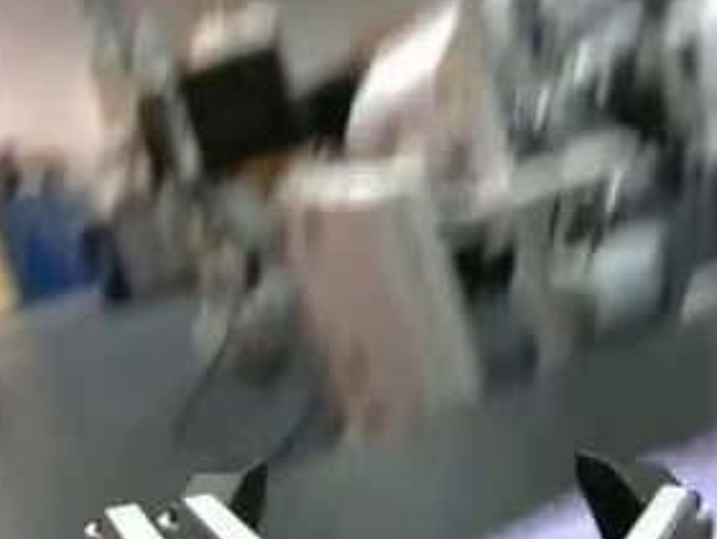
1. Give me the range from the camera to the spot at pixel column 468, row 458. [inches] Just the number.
23.6
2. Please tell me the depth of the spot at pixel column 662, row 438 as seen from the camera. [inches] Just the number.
21.7
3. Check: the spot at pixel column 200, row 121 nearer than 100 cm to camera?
no
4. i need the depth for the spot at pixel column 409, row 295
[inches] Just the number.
53.6
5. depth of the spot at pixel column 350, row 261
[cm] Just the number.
140.0
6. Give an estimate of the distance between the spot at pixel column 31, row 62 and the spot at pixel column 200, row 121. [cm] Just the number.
387.1
